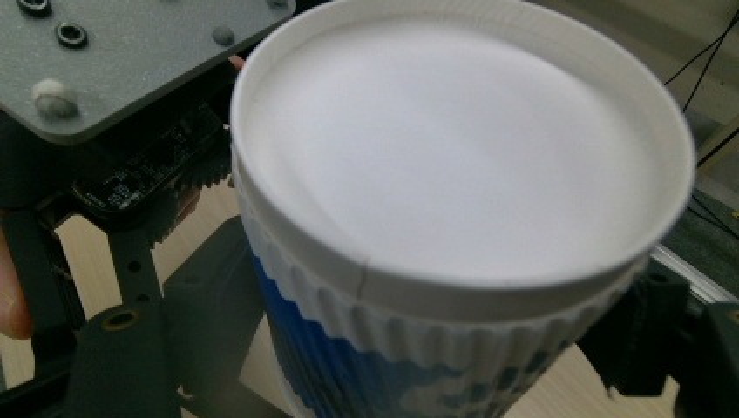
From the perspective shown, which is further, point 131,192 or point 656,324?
point 131,192

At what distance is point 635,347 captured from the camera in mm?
78

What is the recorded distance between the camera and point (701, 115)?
4.250ft

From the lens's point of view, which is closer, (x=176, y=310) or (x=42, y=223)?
(x=176, y=310)

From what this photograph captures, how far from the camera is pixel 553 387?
0.38m

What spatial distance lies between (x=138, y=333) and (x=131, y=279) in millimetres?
56

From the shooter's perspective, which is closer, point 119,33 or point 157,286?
point 119,33

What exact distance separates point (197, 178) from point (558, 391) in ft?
1.30

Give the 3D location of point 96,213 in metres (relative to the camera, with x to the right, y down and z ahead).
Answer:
(-0.078, 0.001, 0.108)

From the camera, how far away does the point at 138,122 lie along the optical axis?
106 mm

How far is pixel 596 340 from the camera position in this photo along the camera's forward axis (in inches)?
3.37

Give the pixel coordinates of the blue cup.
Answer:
(454, 175)

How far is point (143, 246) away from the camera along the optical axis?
113mm

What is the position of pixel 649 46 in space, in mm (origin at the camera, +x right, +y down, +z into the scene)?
(989, -576, 1319)

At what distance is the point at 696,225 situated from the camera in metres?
1.27

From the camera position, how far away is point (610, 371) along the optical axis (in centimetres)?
8.3

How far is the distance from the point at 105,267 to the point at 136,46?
0.45m

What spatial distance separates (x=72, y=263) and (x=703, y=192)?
1.80 meters
